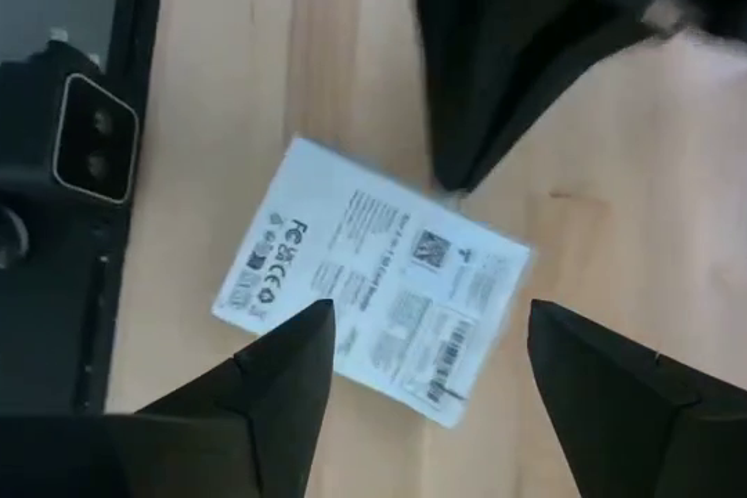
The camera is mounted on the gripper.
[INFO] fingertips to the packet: 3.1 inches
